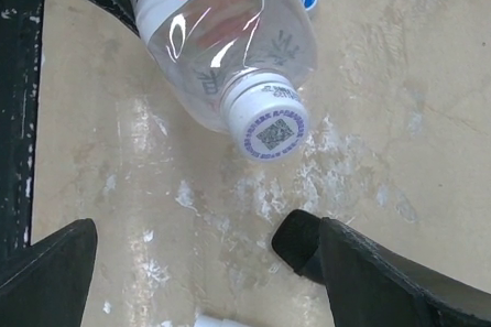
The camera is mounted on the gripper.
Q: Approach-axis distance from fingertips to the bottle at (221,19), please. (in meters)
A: The forward distance from the fingertips along the gripper's pointing direction to the bottle at (221,19) is 0.078 meters.
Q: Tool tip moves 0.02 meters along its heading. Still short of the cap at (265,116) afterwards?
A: yes
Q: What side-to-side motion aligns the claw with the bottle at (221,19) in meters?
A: I need to move sideways to line up with the bottle at (221,19), and the move is 0.006 meters right.
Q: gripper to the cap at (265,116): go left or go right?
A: Relative to the end effector, the cap at (265,116) falls on the right.
